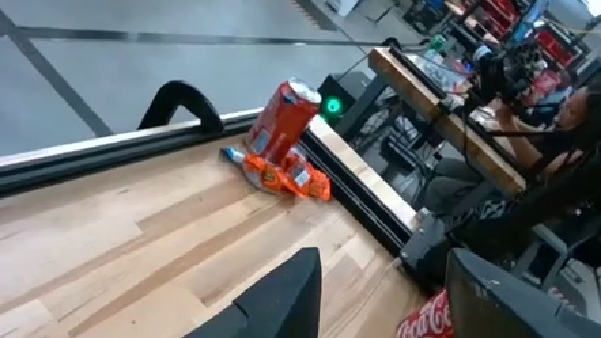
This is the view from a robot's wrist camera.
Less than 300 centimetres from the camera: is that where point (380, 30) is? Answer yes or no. no
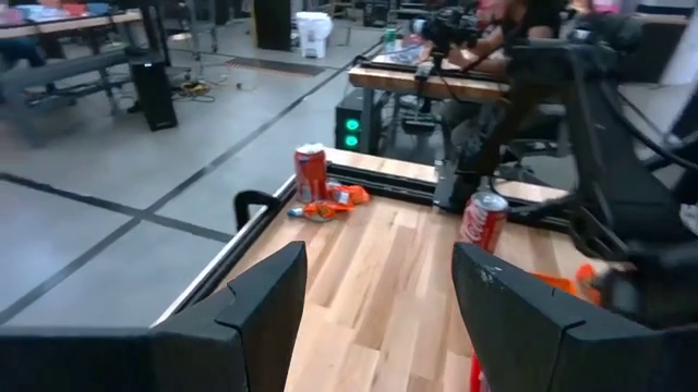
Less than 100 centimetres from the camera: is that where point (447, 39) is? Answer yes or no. no
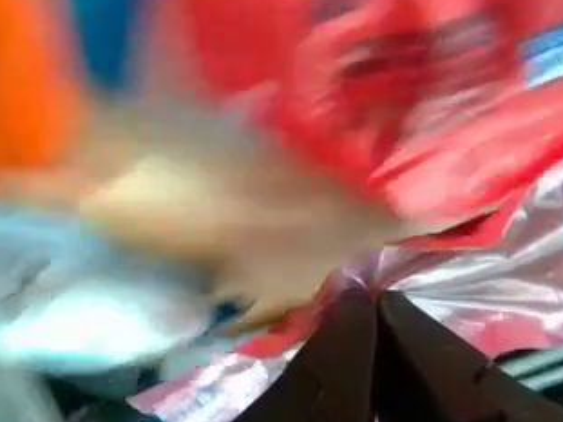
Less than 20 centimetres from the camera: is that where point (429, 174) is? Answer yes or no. yes
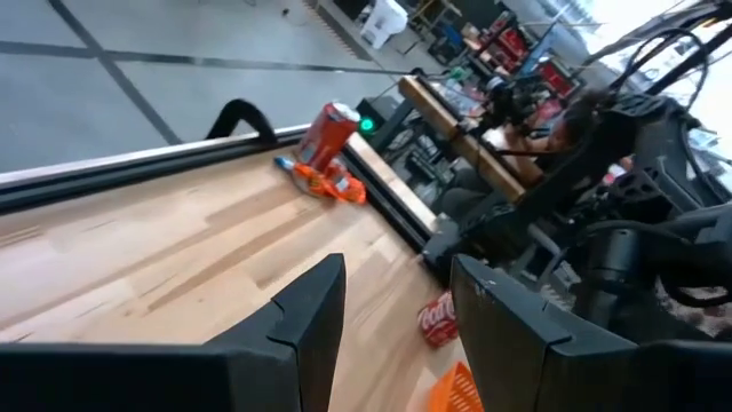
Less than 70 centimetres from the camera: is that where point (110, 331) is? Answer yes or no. yes
